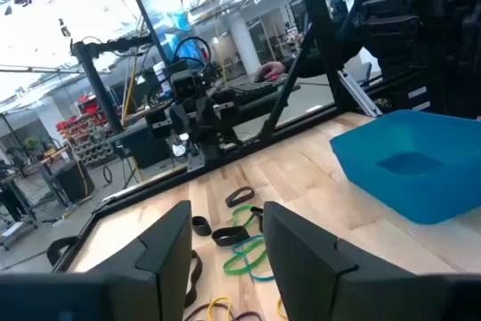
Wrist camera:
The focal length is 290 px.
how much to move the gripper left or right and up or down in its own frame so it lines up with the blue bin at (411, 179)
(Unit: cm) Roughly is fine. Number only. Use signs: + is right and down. 21, 7
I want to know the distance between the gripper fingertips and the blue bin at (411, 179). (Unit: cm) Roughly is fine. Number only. 29
